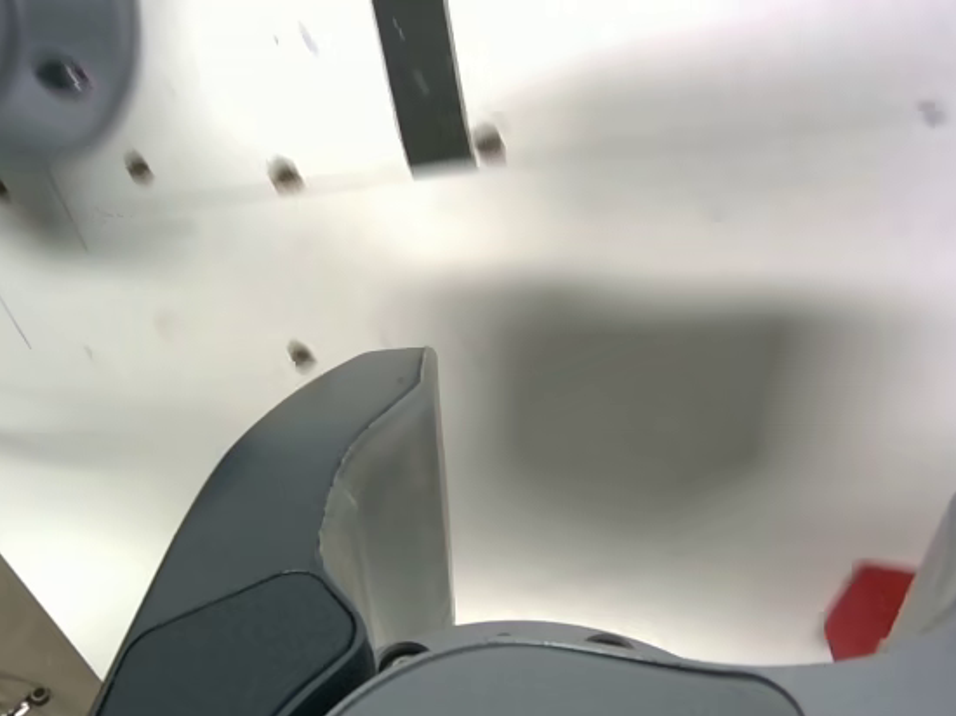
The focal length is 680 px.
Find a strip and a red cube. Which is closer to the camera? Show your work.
Strip: at (421, 79), depth ≈ 18.6 cm
Red cube: at (868, 609), depth ≈ 25.7 cm
Comparison: 18.6 < 25.7
Closer: strip
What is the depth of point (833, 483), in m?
0.239
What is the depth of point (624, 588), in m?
0.294
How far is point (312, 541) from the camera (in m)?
0.079
